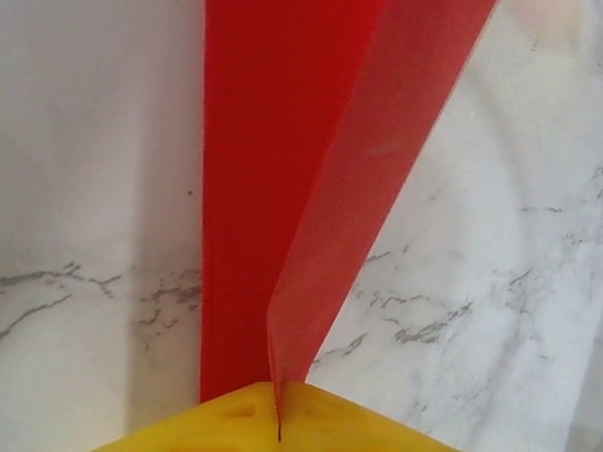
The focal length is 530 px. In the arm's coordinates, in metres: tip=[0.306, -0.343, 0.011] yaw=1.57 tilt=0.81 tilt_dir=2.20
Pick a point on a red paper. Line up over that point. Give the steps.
Red paper: pixel (344, 27)
Spot straight below the gripper: (275, 409)
Error right in the image: about 0.014 m
Error up in the image: about 0.070 m
Image right, in the arm's axes = (cos(yaw), sin(yaw)) = (cos(1.57), sin(1.57)) = (0.001, 1.000)
Image up, in the arm's axes = (-sin(yaw), cos(yaw)) = (-1.000, 0.001)
Move = error right * image right + error up * image up = 0.014 * (0.001, 1.000) + 0.070 * (-1.000, 0.001) = (-0.070, 0.014) m
Target = tip + move = (0.306, -0.343) + (-0.070, 0.014) = (0.236, -0.329) m
Distance to move = sqrt((-0.070)^2 + 0.014^2) = 0.071 m
Lined up already (within 0.02 m)? 0.071 >= 0.02, so no
